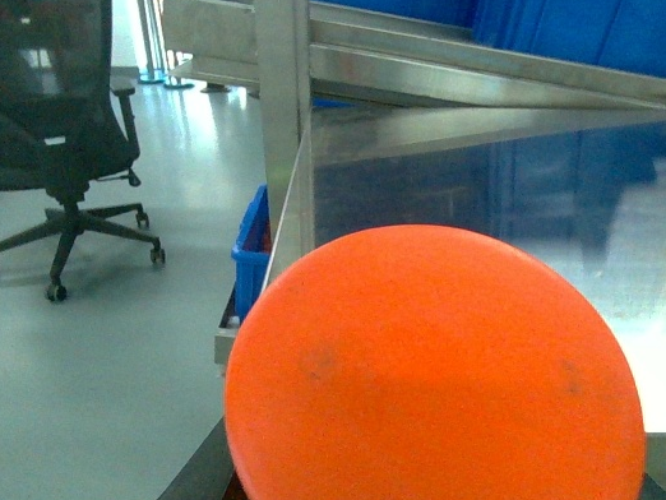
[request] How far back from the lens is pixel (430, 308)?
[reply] 62 mm
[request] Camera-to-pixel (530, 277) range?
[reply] 65 mm
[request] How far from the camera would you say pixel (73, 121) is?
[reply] 1670 mm
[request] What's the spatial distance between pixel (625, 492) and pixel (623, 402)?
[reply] 11 mm
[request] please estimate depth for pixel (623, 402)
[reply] 61 mm
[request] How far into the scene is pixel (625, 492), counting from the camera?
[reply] 59 mm
